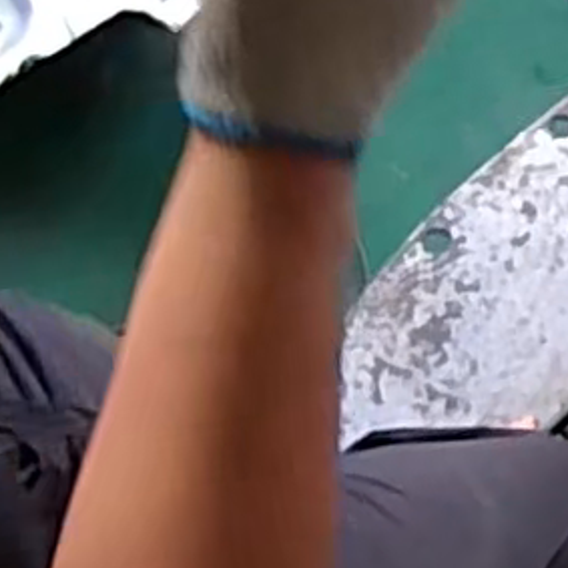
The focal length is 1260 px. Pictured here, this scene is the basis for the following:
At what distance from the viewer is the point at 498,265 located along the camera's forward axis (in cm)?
99.0

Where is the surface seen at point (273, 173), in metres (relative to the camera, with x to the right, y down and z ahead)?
(-0.003, -0.033, 0.374)

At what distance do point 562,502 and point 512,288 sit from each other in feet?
1.140

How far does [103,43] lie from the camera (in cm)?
140.9

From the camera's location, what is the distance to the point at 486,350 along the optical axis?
3.156 feet

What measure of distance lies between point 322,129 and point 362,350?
61.8 centimetres

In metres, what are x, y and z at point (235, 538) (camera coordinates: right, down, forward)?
(-0.014, 0.076, 0.379)

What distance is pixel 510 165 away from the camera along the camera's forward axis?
3.333 feet

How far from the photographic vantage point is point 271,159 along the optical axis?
37.4 centimetres

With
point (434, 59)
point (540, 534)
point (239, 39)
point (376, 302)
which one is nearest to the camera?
point (239, 39)

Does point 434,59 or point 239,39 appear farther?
point 434,59

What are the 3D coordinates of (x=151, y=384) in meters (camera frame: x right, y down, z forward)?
(-0.041, 0.031, 0.398)

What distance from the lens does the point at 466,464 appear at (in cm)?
69.0

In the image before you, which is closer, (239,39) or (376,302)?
(239,39)

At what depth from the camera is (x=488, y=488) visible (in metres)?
0.659

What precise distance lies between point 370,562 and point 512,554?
0.071m

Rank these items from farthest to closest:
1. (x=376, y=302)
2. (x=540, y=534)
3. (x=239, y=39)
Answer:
(x=376, y=302) → (x=540, y=534) → (x=239, y=39)

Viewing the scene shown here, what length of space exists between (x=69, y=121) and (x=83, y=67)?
0.063 metres

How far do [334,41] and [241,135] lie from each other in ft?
0.130

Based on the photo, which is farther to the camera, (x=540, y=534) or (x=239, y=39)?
(x=540, y=534)

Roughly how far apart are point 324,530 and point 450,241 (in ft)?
2.123

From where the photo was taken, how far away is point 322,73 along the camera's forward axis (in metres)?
0.361

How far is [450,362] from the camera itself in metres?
0.961
